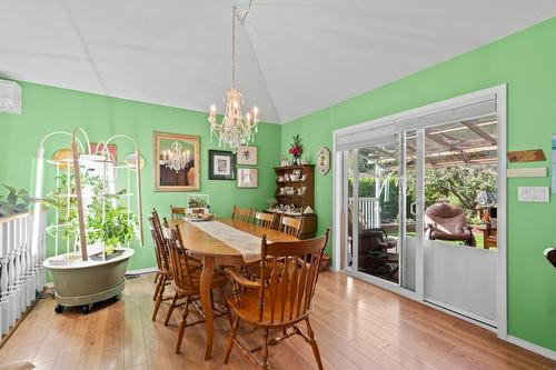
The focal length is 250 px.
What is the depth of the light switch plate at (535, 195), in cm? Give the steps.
Opposite edges: (517, 194), (549, 194)
Actual size ≈ 25.4 cm
Size in the image = 549 - 517 = 32 px
Depth = focal length * actual size / size in the image = 250 * 25.4 / 32 = 198.4 cm
